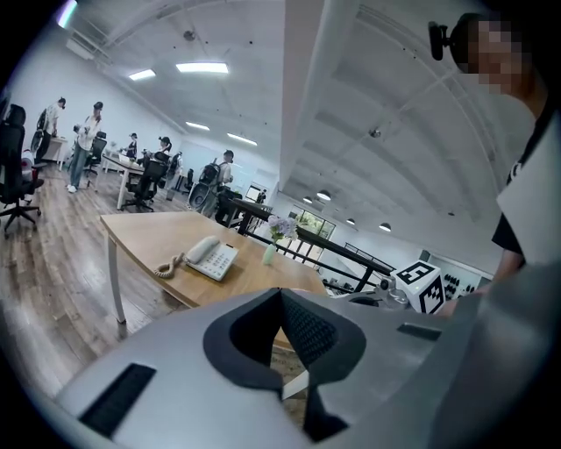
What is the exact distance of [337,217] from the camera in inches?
258.42

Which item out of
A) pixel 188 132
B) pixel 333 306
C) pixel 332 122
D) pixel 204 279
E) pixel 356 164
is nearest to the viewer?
pixel 333 306

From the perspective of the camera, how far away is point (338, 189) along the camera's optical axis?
5599 millimetres

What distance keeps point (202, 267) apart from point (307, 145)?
4682 mm

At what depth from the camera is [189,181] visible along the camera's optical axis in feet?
15.417

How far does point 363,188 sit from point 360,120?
298.5cm

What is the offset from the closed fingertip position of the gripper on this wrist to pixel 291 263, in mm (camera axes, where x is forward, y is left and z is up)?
(859, -85, -237)

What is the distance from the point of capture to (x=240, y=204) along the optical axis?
1.114 meters

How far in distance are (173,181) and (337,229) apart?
7.869 metres

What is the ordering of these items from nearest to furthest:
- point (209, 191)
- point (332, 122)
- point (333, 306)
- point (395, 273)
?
point (333, 306), point (395, 273), point (209, 191), point (332, 122)

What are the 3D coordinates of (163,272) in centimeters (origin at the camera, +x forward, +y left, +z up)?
(33.2, 37.1, -15.3)

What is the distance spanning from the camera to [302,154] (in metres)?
4.546

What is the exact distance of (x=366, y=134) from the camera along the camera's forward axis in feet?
8.256

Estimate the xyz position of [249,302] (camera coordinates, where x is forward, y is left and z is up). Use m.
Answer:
(0.083, 0.021, -0.054)

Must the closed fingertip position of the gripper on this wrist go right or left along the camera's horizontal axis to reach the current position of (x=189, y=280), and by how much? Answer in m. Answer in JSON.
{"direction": "left", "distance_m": 0.308}

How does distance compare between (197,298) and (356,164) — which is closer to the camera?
(197,298)

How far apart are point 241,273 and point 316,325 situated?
1.870 feet

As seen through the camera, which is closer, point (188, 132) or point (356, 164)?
point (356, 164)

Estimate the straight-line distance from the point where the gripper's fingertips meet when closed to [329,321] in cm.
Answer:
5.5

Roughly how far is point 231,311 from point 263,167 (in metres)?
6.003

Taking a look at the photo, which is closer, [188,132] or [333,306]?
[333,306]

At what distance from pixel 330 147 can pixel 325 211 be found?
350.5 centimetres

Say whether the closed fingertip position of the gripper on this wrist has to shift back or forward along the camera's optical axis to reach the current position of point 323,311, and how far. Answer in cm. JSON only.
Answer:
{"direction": "back", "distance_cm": 4.0}

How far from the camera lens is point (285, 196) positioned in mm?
6425

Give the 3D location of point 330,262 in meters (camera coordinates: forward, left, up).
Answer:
(6.945, -2.885, -2.106)

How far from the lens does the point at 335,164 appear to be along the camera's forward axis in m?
4.233

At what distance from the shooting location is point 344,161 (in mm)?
3920
